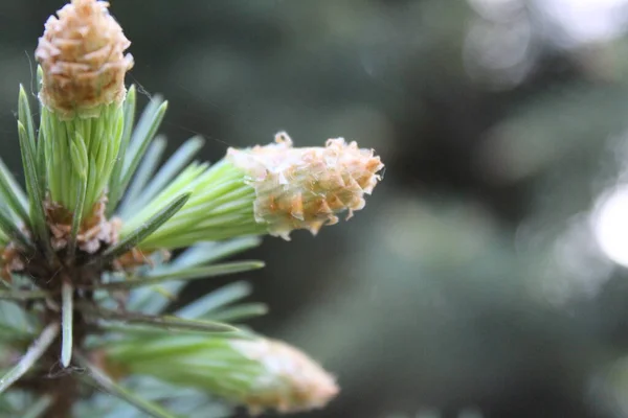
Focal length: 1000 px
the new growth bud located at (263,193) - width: 0.9 centimetres
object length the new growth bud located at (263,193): 2.7 centimetres
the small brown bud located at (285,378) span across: 0.9 centimetres
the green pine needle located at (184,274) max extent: 1.7 centimetres
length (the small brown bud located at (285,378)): 1.4 centimetres
